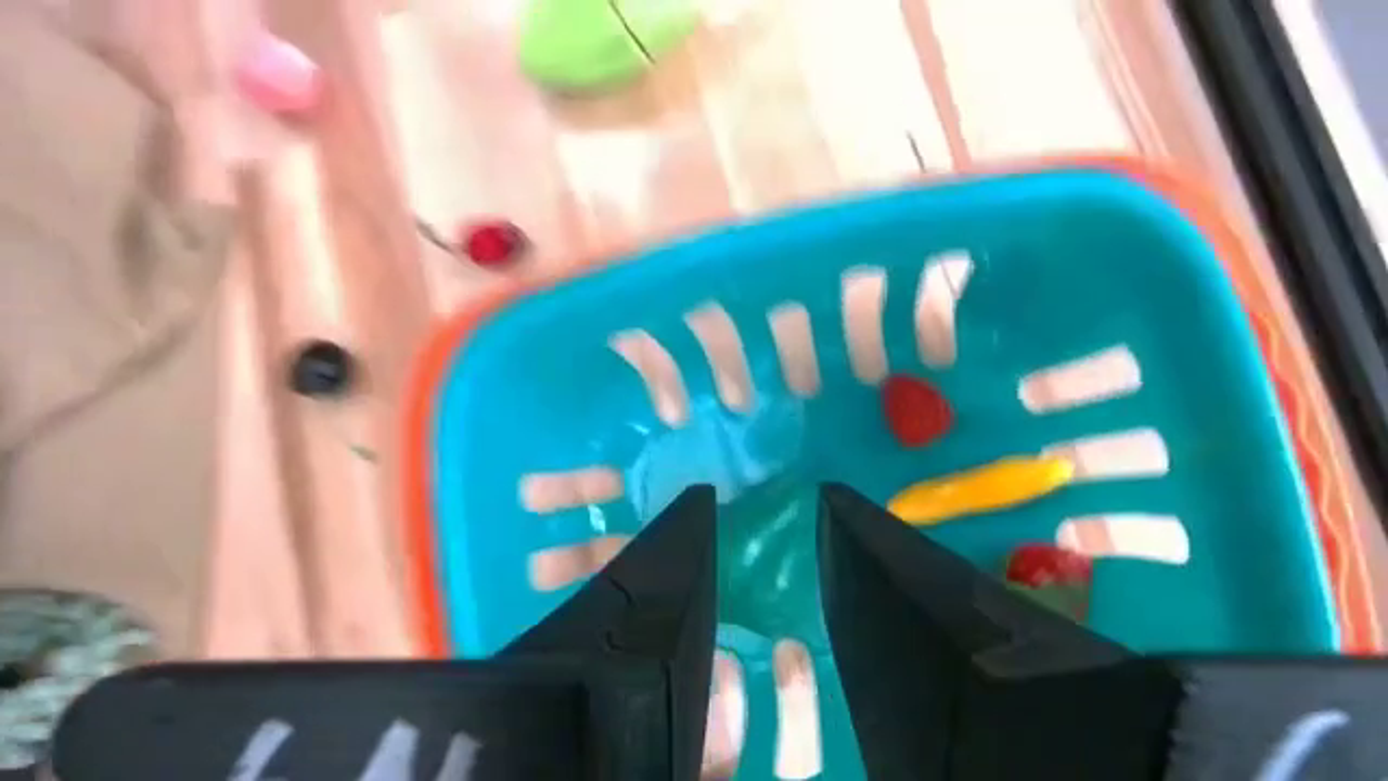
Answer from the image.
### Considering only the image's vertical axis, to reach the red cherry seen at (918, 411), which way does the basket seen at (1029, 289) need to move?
Down

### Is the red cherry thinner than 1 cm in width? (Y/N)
N

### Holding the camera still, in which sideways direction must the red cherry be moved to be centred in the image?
Left

